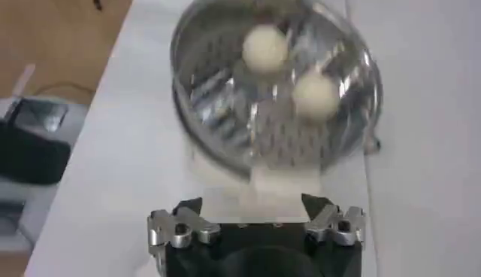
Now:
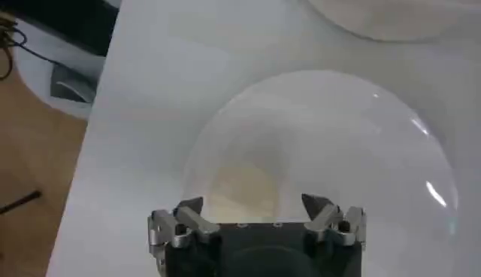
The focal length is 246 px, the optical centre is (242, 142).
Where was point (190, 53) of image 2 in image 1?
[116, 218]
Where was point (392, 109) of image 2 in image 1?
hidden
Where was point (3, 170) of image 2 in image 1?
out of view
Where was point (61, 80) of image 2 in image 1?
out of view
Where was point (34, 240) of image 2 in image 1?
out of view
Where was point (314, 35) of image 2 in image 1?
[209, 194]
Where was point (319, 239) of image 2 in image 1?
on the gripper
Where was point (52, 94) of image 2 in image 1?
out of view
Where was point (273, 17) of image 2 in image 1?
[179, 184]
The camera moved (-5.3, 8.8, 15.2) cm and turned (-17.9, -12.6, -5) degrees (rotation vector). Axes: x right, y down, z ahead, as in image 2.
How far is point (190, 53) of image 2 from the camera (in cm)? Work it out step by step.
Match in image 1: (116, 218)
Lens distortion: small
With the camera's turn undone = (116, 218) rotated by (17.9, 12.6, 5) degrees = (180, 128)
Parallax in y = 128 - 53 = 75 px
Pixels from centre = 128 - 142 = -14 px
Depth = (focal length * move down - pixels from centre * move ahead) / parallax = (246 * 8.8 - (-14) * 15.2) / 75 = (2164.8 - (-212.8)) / 75 = 2377.6 / 75 = 31.7 cm
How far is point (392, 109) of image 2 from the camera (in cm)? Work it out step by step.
Match in image 1: hidden, so can't triangulate
Depth by eye ~ 28.4 cm
